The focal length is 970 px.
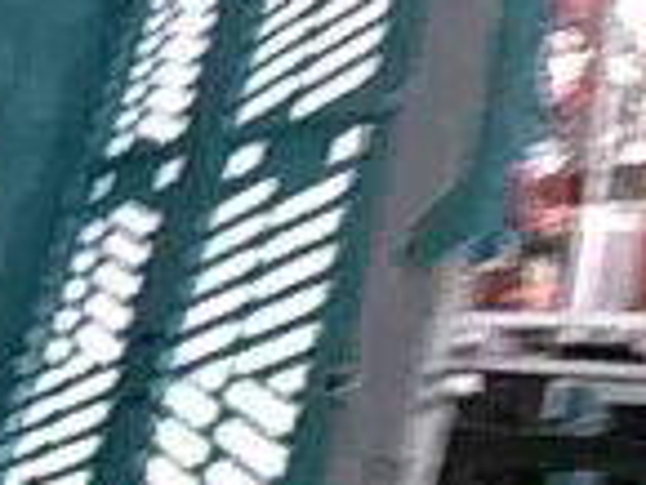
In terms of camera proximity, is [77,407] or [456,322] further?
[77,407]

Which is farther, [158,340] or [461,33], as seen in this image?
[158,340]

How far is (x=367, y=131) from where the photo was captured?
33.6 cm

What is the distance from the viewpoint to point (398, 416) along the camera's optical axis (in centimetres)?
27.6

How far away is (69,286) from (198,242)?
85 millimetres

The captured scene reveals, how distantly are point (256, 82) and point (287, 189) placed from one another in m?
0.058

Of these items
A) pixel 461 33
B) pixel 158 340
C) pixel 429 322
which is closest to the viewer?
pixel 429 322

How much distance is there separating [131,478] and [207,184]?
116mm

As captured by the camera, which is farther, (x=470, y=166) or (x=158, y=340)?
(x=158, y=340)

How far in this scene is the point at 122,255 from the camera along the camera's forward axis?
0.403 m

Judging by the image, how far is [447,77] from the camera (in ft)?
1.023

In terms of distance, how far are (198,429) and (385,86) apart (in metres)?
0.133

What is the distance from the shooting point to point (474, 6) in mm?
317

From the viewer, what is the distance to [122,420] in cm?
36.0

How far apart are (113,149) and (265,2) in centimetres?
9.9

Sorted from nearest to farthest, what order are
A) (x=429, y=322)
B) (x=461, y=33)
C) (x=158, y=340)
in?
(x=429, y=322), (x=461, y=33), (x=158, y=340)

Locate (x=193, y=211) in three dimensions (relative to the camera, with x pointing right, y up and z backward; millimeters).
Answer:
(-51, 12, -377)

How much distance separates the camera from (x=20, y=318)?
0.430m

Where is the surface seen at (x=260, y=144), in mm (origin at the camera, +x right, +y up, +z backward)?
(-25, 37, -370)

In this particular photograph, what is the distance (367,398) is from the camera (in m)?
0.285

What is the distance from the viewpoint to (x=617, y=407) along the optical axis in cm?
202.2

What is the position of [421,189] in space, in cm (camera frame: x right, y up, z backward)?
(2.9, 1.6, -30.1)

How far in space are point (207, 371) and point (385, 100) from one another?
111 millimetres
